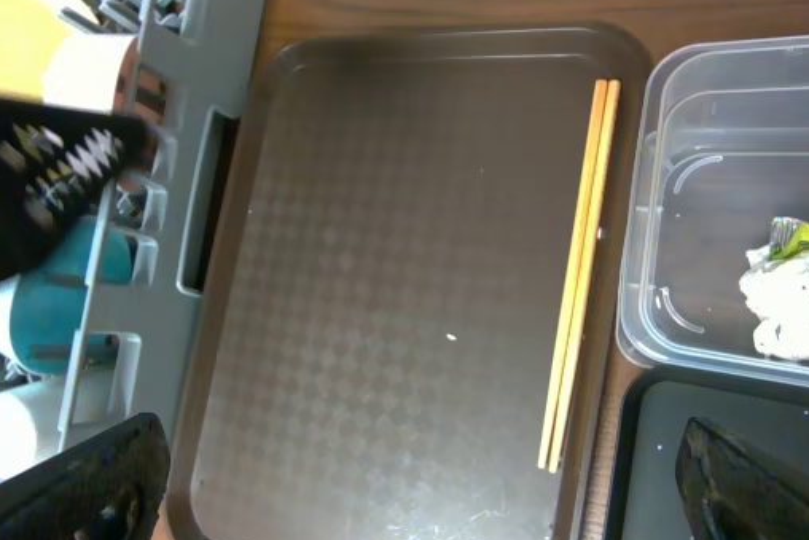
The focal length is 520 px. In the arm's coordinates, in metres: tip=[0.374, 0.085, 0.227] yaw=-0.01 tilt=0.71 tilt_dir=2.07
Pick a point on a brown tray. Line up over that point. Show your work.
Brown tray: at (362, 411)
Where the gripper would land: (565, 397)
Gap right in the image ≈ -0.135 m
Gap up in the image ≈ -0.013 m
Image right, in the arm's axes = (cos(yaw), sin(yaw)) = (cos(-0.01), sin(-0.01)) = (1.000, -0.010)
Image up, in the arm's axes = (-sin(yaw), cos(yaw)) = (0.010, 1.000)
Move = gap right · image right + gap up · image up = -0.135 · (1.000, -0.010) + (-0.013) · (0.010, 1.000) = (-0.135, -0.012) m
Goal = tip + move = (0.374, 0.085) + (-0.135, -0.012) = (0.239, 0.073) m
Distance to move = √((-0.135)² + (-0.012)²) = 0.136 m
Lined up already (within 0.02 m)? 0.136 ≥ 0.02, so no
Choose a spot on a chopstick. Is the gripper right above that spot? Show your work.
Chopstick: at (588, 247)
Where the gripper would land: (565, 397)
Gap right in the image ≈ 0.017 m
Gap up in the image ≈ 0.087 m
Image right, in the arm's axes = (cos(yaw), sin(yaw)) = (cos(-0.01), sin(-0.01)) = (1.000, -0.010)
Image up, in the arm's axes = (-sin(yaw), cos(yaw)) = (0.010, 1.000)
Move = gap right · image right + gap up · image up = 0.017 · (1.000, -0.010) + 0.087 · (0.010, 1.000) = (0.018, 0.087) m
Goal = tip + move = (0.374, 0.085) + (0.018, 0.087) = (0.392, 0.172) m
Distance to move = √(0.018² + 0.087²) = 0.089 m
Lined up (within 0.02 m)? 0.089 ≥ 0.02, so no
